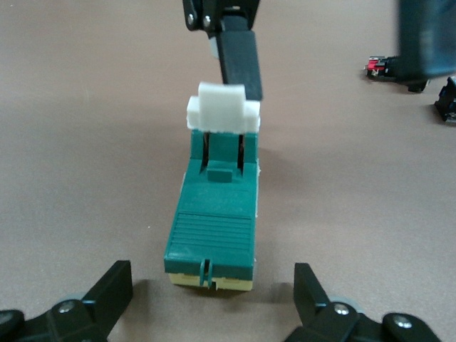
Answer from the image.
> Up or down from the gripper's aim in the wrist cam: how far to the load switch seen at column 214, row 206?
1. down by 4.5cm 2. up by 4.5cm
2
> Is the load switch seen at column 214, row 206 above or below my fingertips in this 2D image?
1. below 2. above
2
